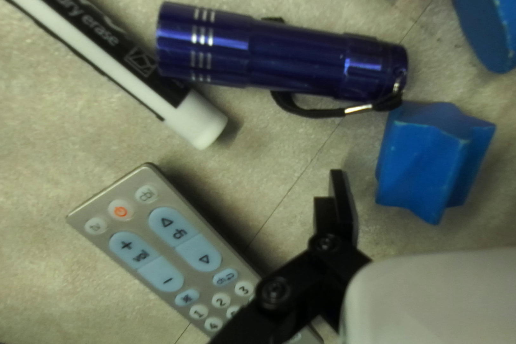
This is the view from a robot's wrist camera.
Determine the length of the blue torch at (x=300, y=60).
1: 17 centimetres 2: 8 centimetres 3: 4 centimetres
2
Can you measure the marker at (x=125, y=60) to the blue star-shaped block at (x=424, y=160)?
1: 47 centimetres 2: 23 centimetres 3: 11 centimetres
3
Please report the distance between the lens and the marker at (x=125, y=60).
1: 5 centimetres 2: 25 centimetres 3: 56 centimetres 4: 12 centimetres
4
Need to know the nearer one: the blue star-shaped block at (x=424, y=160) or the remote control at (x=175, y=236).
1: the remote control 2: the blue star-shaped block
2
